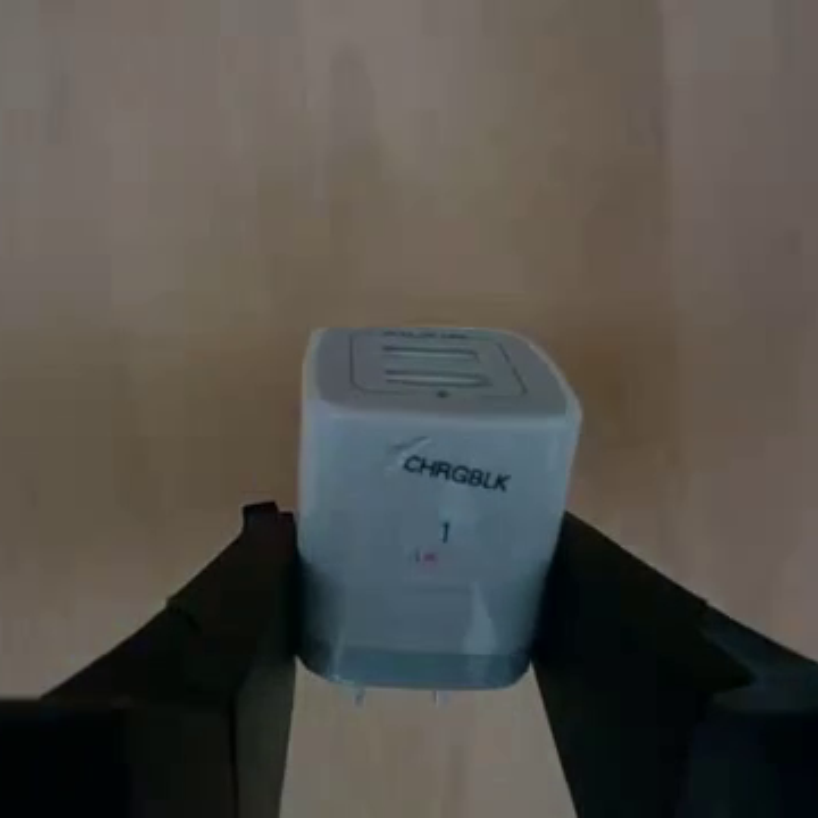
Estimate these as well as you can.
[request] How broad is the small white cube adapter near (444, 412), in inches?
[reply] 1.2 in.
